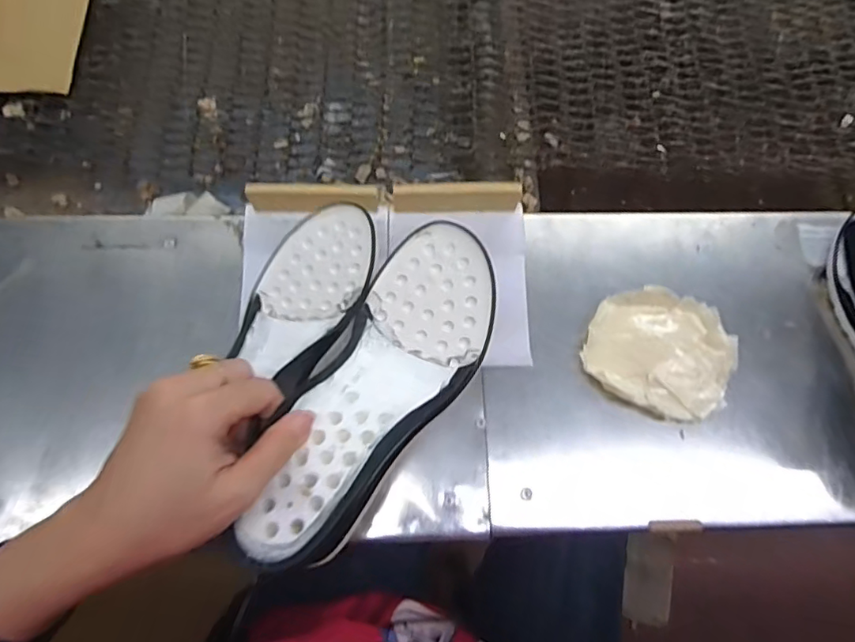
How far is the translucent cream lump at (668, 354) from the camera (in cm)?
44.6
